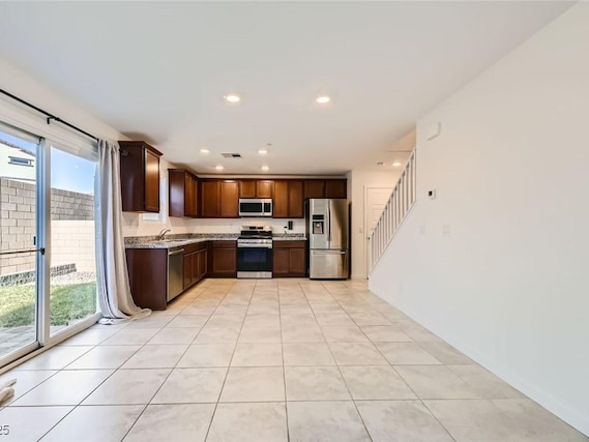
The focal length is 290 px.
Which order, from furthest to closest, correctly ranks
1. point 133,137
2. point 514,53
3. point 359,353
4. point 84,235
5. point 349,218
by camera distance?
point 349,218 → point 133,137 → point 84,235 → point 359,353 → point 514,53

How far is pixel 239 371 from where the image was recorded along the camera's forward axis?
2353 mm

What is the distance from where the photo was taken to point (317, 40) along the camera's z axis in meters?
2.00

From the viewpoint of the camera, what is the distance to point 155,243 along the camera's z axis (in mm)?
4324

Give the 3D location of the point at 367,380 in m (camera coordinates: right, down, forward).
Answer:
(0.55, 1.20, 2.25)

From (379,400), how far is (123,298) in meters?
3.23

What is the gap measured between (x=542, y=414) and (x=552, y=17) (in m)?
2.46

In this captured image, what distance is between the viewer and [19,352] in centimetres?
242

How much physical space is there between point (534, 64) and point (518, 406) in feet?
7.46

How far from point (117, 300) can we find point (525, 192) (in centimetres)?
429

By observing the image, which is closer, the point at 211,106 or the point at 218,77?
the point at 218,77

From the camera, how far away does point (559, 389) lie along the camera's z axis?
1890 millimetres

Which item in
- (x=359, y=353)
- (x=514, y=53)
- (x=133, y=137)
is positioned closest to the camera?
(x=514, y=53)

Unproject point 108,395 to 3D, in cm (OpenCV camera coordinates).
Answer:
(-129, 121, 198)

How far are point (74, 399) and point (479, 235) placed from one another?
3322 millimetres

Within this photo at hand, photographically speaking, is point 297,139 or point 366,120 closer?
point 366,120

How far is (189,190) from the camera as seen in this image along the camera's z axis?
6.15 metres

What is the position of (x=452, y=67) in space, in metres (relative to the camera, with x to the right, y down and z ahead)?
(1.26, -1.23, 2.42)

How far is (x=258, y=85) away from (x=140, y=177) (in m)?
2.31

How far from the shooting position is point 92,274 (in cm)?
355

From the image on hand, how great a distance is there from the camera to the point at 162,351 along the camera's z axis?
8.89ft

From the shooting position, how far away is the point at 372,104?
3.05m

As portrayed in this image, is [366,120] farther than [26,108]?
Yes
